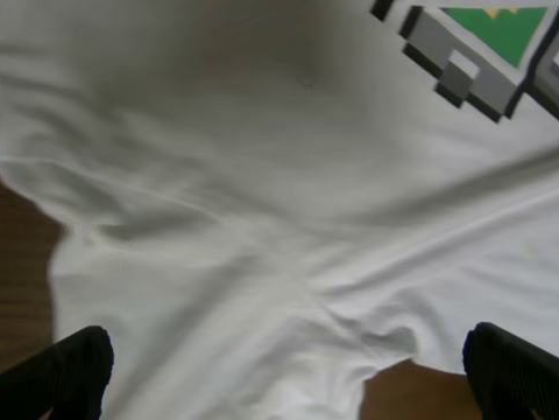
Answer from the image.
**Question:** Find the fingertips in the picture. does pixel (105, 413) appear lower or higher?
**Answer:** Lower.

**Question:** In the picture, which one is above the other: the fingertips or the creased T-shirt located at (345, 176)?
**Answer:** The creased T-shirt located at (345, 176).

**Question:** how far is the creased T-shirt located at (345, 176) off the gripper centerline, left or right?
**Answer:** 1.2 inches to the right.

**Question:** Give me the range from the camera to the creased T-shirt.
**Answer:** Around 7.7 inches.

